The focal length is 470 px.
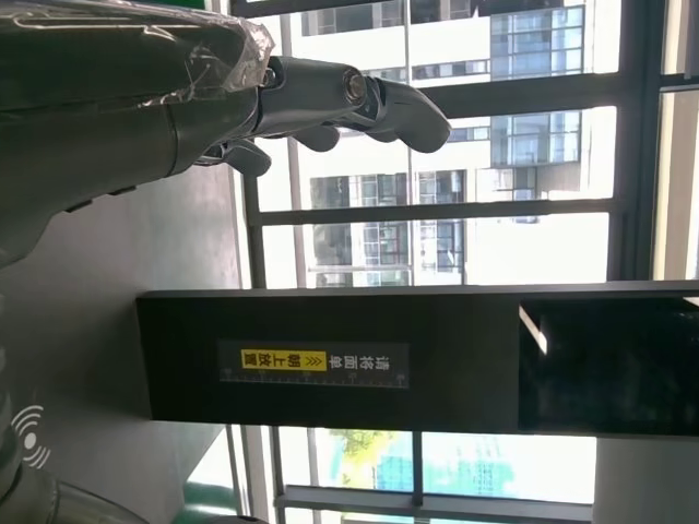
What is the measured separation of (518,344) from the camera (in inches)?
17.13

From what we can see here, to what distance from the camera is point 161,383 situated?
489 millimetres

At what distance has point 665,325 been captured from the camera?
41.6cm

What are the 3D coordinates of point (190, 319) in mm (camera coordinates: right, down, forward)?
(-165, 59, 475)

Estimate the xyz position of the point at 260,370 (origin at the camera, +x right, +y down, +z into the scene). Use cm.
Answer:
(-9.1, 11.1, 47.2)

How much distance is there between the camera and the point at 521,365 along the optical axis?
0.437 m

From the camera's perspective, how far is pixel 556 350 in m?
0.431

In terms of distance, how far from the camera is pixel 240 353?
18.58 inches

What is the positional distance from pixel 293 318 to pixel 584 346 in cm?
26.6

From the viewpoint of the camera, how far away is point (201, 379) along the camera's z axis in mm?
482

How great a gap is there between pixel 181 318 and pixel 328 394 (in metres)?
0.169

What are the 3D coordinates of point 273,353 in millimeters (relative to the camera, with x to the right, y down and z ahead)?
(-77, 92, 467)

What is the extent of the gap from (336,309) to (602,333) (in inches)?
9.31

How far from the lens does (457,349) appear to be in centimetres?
44.3

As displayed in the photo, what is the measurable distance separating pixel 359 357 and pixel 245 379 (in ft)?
0.399

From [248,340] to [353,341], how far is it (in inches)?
4.19

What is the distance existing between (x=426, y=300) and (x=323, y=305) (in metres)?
0.097

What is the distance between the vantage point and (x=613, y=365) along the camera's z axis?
1.399 ft
